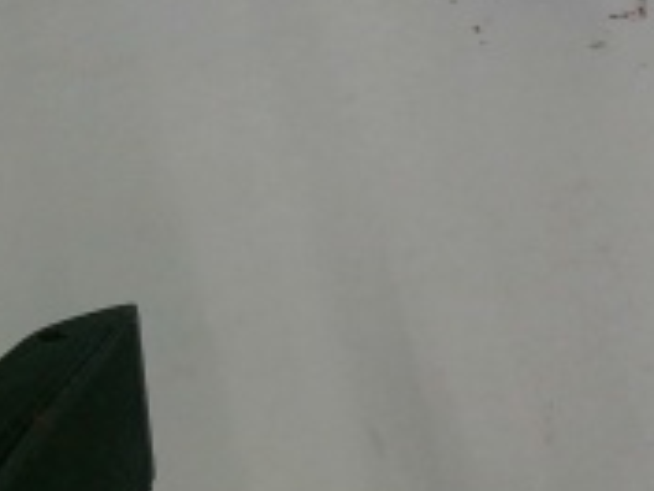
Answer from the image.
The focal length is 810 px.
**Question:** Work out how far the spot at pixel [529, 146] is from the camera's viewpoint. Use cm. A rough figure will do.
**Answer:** 26

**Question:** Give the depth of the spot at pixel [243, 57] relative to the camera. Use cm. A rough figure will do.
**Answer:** 28

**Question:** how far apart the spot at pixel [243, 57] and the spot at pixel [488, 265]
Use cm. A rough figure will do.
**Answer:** 11

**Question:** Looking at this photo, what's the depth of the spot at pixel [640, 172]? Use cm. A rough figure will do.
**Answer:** 25

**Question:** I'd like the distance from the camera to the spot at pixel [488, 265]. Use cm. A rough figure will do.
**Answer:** 25

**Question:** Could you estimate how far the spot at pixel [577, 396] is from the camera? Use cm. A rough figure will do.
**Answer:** 23

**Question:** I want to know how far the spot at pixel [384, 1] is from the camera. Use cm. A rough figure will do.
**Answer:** 28

